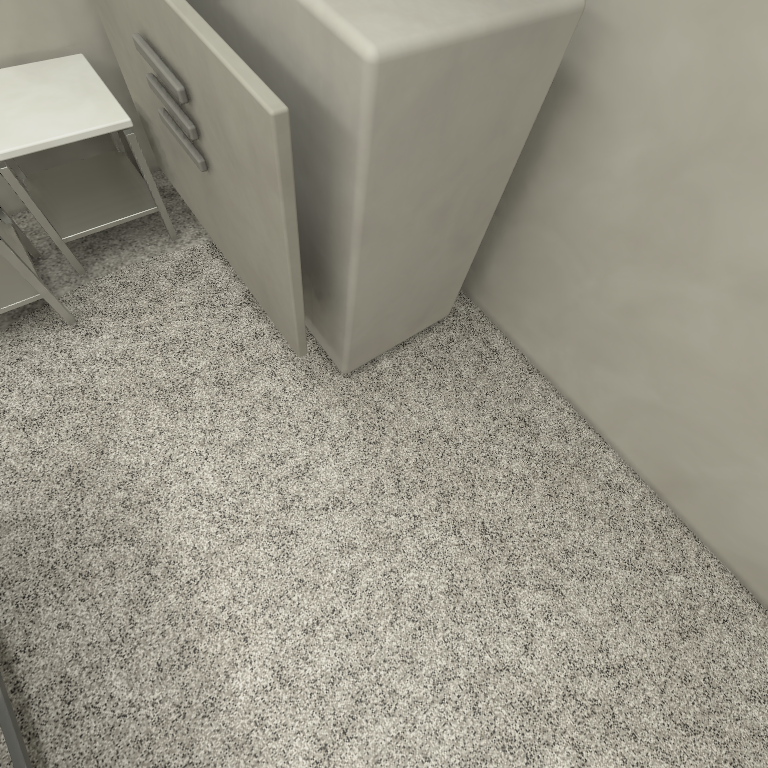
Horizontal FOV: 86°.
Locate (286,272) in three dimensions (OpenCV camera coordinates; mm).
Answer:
(-333, -381, 1410)

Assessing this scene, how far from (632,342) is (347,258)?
1.34 m

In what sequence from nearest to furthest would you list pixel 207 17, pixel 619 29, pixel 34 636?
pixel 619 29 < pixel 207 17 < pixel 34 636

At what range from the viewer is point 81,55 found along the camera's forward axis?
2.08 metres

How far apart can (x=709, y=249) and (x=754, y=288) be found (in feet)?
0.63

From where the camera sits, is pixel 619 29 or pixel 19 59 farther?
pixel 19 59

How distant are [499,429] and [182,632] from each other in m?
1.73

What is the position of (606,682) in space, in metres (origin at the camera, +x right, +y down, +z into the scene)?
(0.958, 1.285, 1.777)

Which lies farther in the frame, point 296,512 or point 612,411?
point 612,411

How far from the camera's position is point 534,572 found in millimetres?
1943

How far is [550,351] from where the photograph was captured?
7.572 ft

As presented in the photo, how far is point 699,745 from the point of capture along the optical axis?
1717 mm

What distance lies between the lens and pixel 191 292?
2.40m

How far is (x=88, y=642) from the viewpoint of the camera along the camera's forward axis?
5.302 feet

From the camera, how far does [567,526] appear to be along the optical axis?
2.06 metres

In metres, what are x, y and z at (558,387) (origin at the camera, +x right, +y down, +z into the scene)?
(1.015, 0.020, 2.399)

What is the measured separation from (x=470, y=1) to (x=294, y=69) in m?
0.50

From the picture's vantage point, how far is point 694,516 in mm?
2072

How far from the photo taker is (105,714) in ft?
5.01

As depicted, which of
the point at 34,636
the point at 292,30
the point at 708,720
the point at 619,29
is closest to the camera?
the point at 292,30

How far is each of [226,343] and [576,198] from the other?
1855 millimetres

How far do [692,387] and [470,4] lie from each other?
1621 millimetres

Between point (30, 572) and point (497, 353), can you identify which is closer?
point (30, 572)
